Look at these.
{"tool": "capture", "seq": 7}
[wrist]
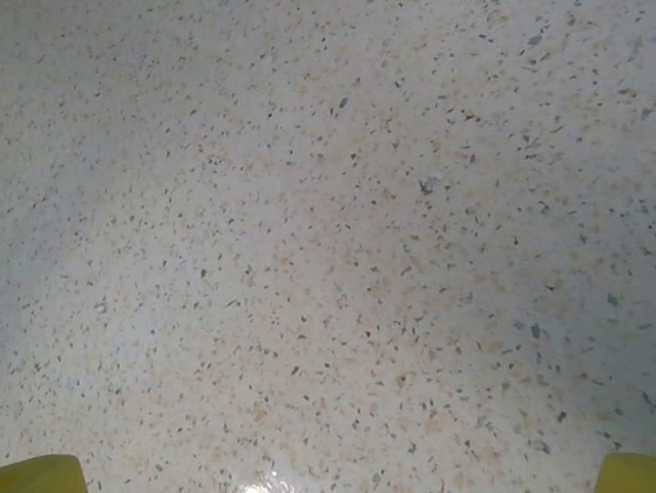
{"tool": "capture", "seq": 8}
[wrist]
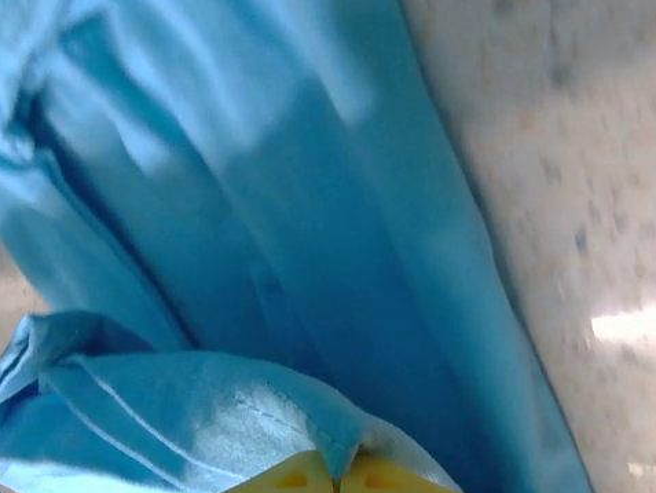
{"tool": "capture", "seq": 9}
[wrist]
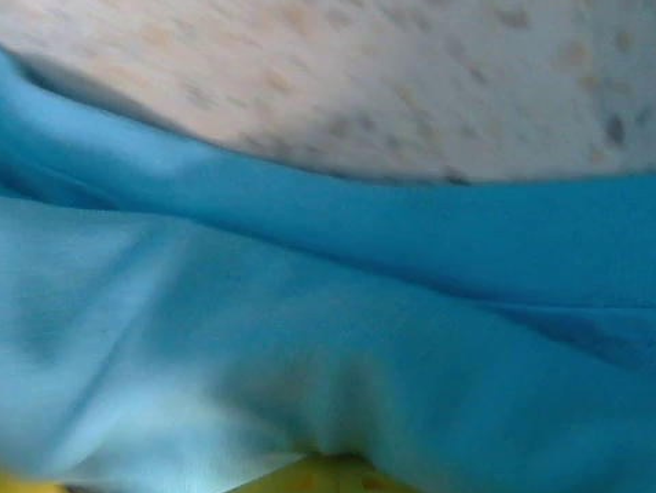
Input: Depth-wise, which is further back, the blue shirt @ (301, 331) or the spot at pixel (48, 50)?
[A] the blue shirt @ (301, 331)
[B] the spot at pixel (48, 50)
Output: B
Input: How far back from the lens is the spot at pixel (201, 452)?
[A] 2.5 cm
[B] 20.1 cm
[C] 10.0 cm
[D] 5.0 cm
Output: C
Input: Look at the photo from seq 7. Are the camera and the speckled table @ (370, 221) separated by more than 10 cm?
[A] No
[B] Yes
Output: B
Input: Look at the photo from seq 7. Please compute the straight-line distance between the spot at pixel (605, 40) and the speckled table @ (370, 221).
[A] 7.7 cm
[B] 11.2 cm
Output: B
